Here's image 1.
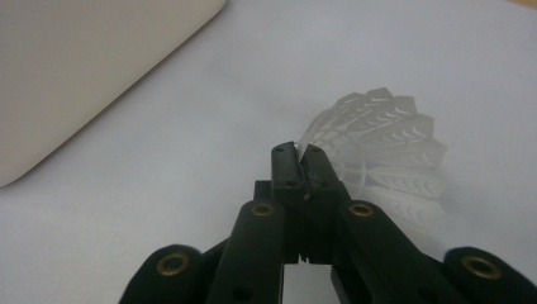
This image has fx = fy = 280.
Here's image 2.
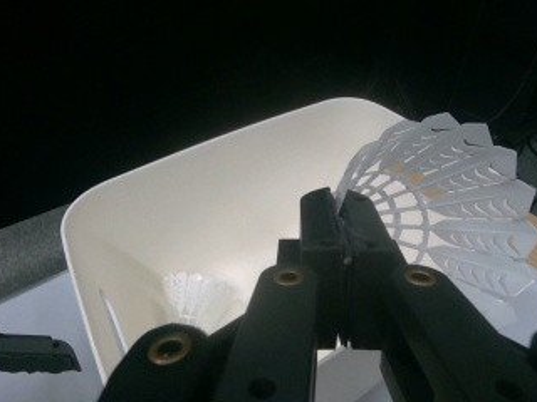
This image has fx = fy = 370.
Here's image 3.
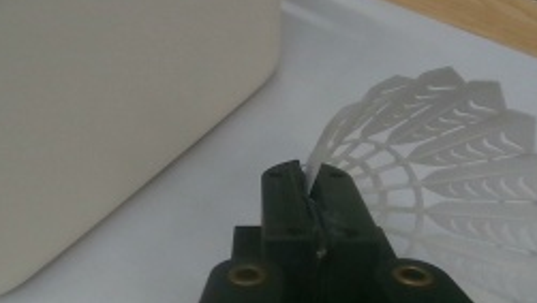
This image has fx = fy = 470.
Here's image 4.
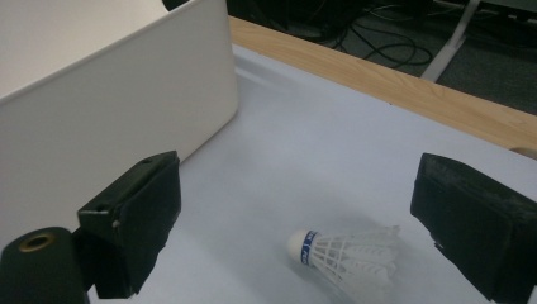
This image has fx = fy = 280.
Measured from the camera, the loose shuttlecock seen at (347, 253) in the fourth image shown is 18.2cm away.
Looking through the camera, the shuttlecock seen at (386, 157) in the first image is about 14.3cm away.
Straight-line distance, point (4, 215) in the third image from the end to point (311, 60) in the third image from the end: 114.9cm.
